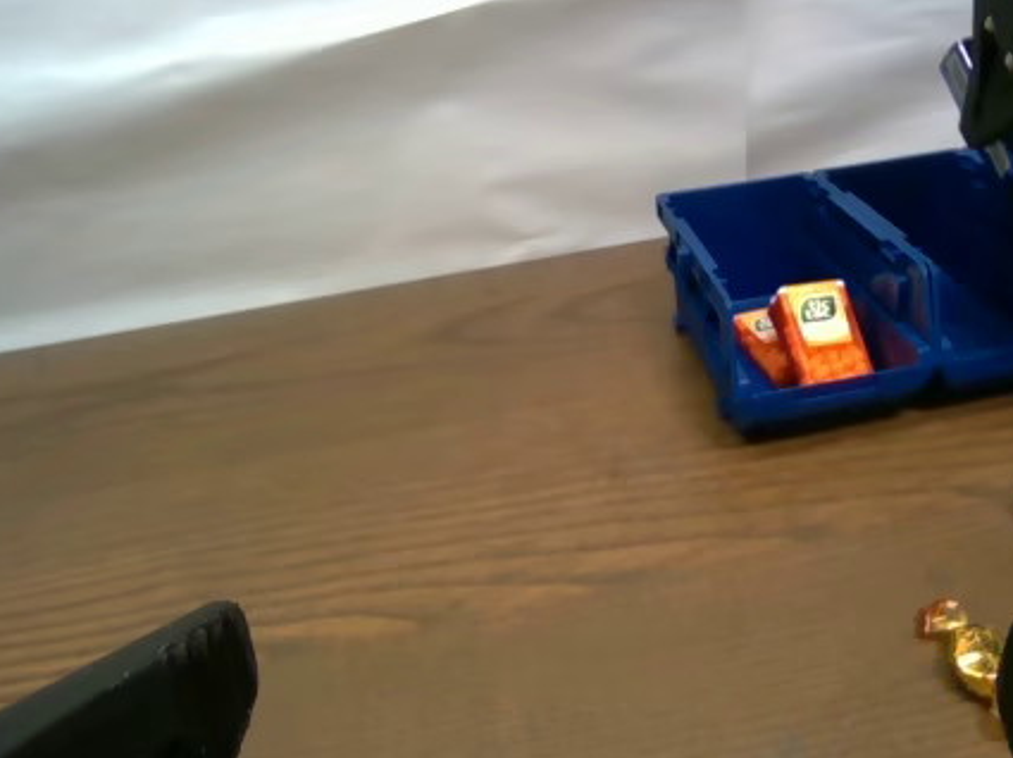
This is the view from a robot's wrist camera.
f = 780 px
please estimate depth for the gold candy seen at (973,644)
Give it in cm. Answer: I'd say 26.8 centimetres.
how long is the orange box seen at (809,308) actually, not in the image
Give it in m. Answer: I'd guess 0.053 metres.
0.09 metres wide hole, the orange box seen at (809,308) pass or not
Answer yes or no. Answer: yes
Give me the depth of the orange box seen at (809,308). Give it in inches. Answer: Close to 15.7 inches.
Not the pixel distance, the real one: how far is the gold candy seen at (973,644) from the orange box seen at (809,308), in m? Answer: 0.183 metres
